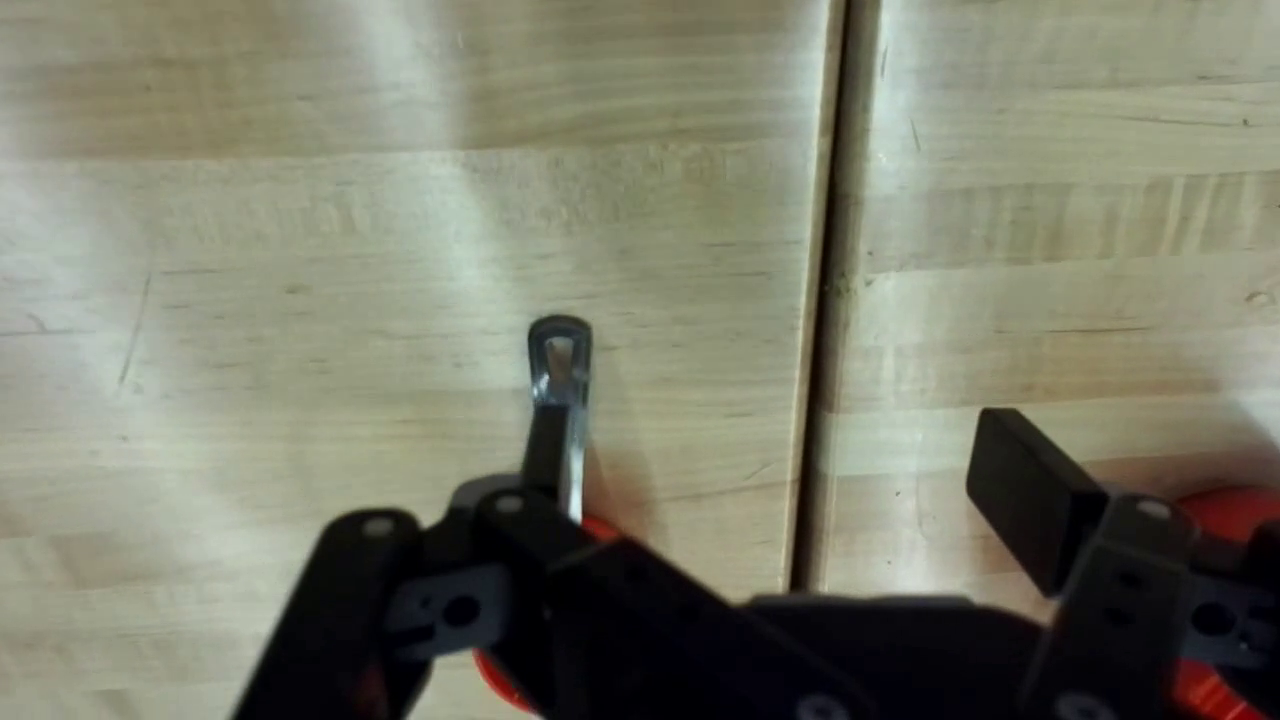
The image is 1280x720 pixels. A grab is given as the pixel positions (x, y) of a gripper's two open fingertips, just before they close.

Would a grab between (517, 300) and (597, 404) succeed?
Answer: No

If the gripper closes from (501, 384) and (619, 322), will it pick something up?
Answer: No

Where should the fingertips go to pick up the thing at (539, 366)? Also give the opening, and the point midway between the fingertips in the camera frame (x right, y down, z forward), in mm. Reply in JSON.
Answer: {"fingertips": [[496, 361], [624, 354]], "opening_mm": 42, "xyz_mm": [-26, -1, 239]}

